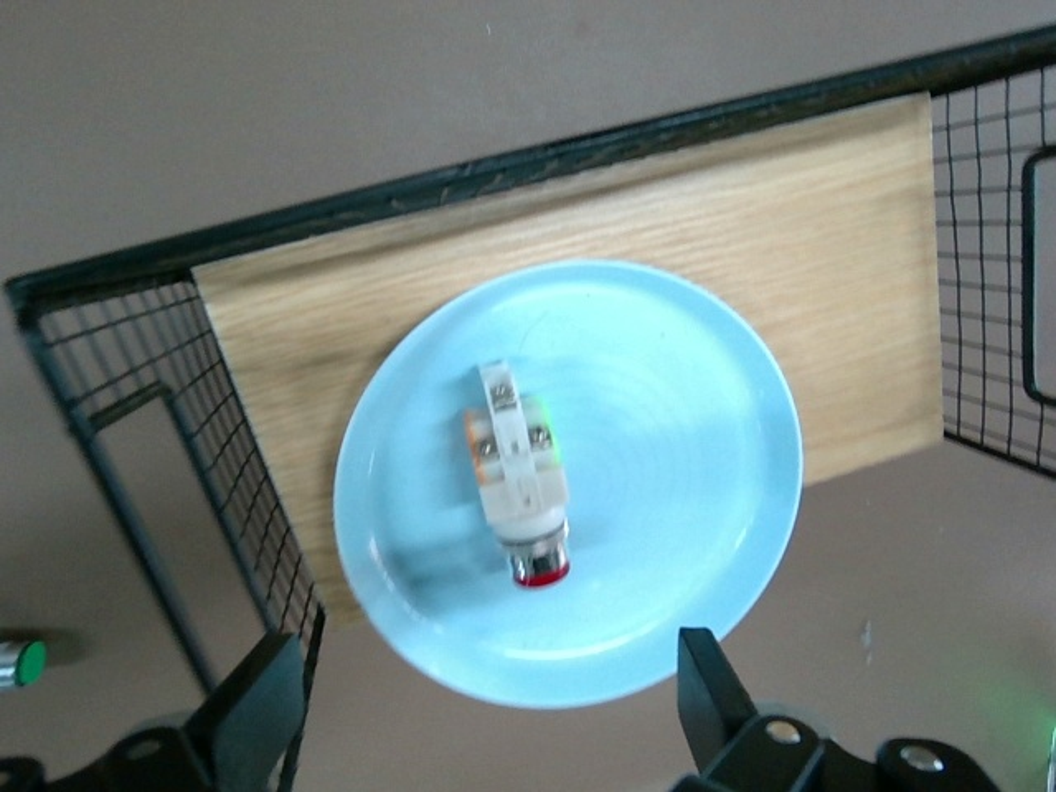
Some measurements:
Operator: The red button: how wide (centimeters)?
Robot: 3 cm.
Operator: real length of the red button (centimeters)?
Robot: 9 cm.
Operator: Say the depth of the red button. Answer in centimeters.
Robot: 22 cm.
